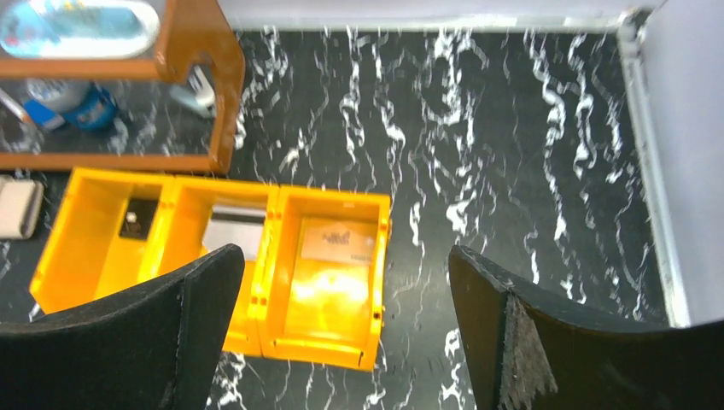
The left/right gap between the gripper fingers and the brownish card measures 2.0 cm left.
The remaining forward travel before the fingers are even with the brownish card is 18.0 cm.
